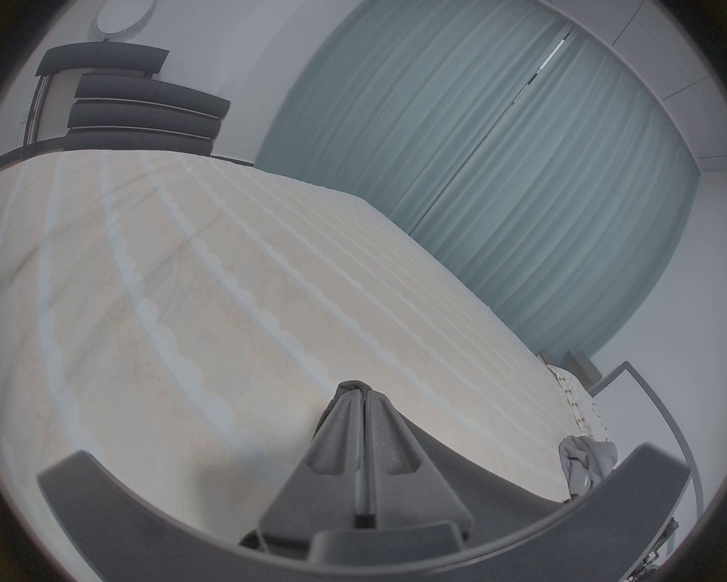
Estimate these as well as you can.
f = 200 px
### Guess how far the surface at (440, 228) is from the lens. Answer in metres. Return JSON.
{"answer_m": 1.241}

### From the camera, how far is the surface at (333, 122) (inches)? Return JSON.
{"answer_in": 50.9}

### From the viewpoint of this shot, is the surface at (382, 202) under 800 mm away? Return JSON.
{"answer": false}

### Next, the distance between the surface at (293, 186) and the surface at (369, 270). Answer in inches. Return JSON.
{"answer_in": 14.4}

